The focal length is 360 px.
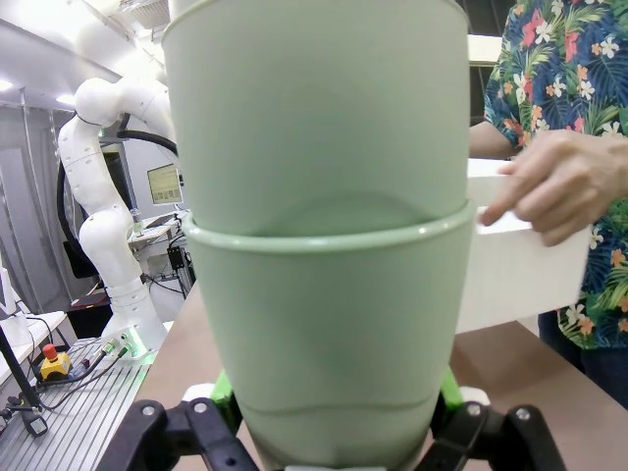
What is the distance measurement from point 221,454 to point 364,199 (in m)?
0.07

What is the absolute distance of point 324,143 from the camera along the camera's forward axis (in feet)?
0.20

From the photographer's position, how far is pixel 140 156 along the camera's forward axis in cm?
349.6

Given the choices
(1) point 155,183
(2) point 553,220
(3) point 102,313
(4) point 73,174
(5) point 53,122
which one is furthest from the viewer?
(5) point 53,122

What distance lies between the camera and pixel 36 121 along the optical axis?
3484 mm

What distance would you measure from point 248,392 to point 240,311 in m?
0.03

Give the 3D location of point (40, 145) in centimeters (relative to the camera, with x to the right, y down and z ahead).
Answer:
(-373.2, -140.2, 361.0)

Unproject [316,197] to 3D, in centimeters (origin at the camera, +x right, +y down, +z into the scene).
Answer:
(0.0, -0.9, 6.4)

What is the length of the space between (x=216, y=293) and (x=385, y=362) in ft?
0.14

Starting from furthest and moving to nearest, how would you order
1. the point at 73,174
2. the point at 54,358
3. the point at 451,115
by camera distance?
the point at 54,358 → the point at 73,174 → the point at 451,115

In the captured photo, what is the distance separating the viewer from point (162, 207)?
11.416 ft

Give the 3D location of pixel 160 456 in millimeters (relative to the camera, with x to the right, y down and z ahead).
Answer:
(-45, 61, 84)

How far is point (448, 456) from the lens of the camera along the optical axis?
7.6 centimetres

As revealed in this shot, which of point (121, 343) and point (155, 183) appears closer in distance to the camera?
point (121, 343)

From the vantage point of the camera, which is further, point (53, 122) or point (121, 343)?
point (53, 122)

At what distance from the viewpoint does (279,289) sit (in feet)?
0.23

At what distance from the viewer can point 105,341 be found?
83.7 centimetres

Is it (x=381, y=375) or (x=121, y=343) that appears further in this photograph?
(x=121, y=343)

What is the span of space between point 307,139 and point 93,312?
2.57 metres

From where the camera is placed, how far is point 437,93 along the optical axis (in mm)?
62

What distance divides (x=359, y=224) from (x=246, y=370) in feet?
0.16

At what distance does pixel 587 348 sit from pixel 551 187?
411mm

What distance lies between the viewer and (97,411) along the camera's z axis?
637mm
